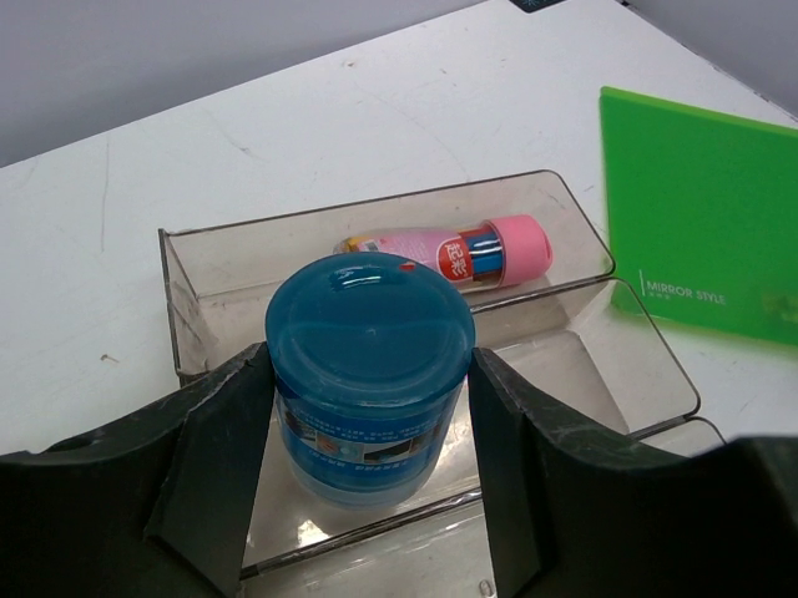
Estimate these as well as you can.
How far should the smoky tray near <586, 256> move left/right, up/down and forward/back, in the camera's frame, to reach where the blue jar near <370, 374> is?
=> left 11.7 centimetres, then down 4.6 centimetres, then back 14.9 centimetres
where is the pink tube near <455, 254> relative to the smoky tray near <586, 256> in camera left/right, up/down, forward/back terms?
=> left 7.5 centimetres, then up 0.0 centimetres, then back 0.2 centimetres
